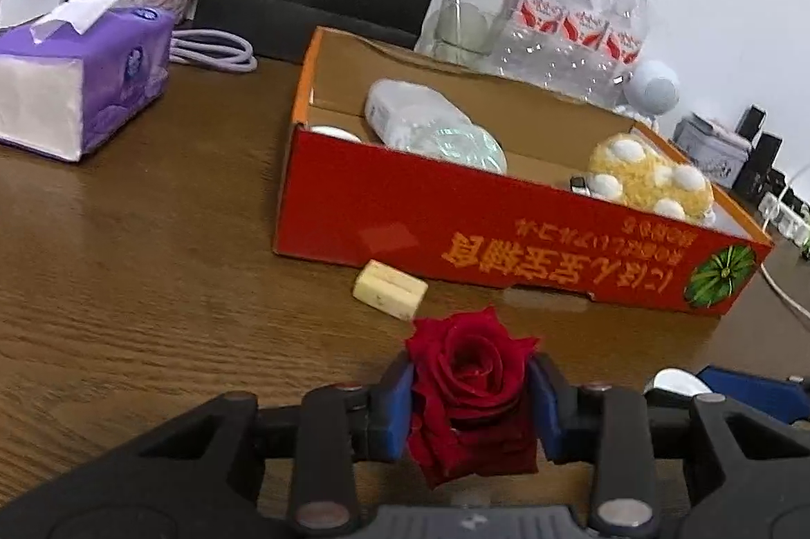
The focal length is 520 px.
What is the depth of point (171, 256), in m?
0.214
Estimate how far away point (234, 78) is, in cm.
42.0
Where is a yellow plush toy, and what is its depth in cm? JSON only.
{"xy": [629, 171], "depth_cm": 36.4}
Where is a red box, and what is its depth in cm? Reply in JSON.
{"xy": [353, 202], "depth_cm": 23.4}
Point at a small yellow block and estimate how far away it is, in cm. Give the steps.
Position in the image: (383, 287)
Endpoints: (358, 275), (419, 304)
Size in pixels = √((419 - 358)² + (304 - 275)²) = 68 px
True size ≈ 3.1 cm
Depth = focal length × true size / size in pixels = 520 × 3.1 / 68 = 23.7 cm
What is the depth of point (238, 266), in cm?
22.8
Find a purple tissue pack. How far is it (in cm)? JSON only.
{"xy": [57, 97], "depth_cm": 21.1}
